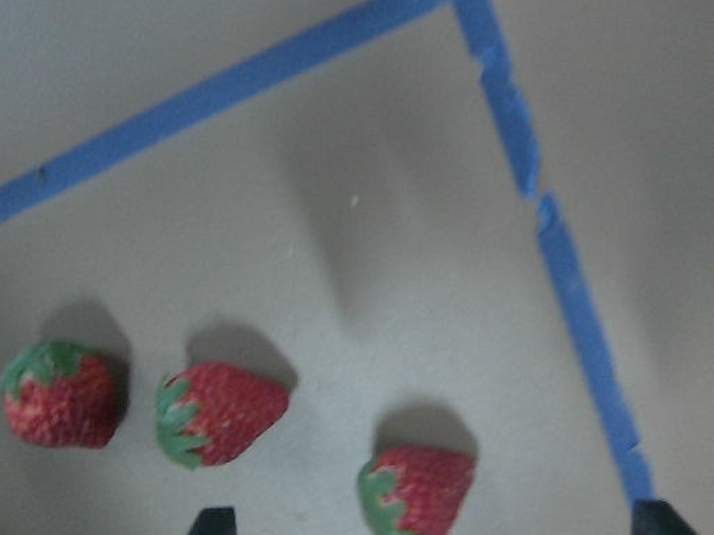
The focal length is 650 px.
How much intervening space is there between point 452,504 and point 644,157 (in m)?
0.12

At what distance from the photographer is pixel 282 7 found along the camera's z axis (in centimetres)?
18.6

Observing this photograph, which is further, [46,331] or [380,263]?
[46,331]

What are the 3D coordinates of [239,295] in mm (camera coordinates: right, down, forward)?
(-37, 9, 208)

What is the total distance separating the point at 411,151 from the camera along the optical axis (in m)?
0.19

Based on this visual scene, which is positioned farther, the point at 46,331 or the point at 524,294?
the point at 46,331

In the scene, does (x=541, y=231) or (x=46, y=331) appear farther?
(x=46, y=331)

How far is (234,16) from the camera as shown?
0.19 m

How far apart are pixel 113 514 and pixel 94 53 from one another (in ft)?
0.51

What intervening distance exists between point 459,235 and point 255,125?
0.07m

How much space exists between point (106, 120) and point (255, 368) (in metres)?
0.09

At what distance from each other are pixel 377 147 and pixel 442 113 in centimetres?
2.1

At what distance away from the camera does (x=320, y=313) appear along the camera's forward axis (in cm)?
20.5

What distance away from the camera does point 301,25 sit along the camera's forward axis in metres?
0.19

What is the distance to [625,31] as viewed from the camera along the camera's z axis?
0.17 meters

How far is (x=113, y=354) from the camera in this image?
219mm

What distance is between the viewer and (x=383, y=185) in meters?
0.19

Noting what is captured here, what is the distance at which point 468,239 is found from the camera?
193 mm

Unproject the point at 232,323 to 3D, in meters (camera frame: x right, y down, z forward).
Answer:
(-0.040, 0.018, 0.210)

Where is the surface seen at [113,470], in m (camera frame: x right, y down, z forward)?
(-0.085, 0.071, 0.229)

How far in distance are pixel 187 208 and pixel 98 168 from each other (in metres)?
0.03
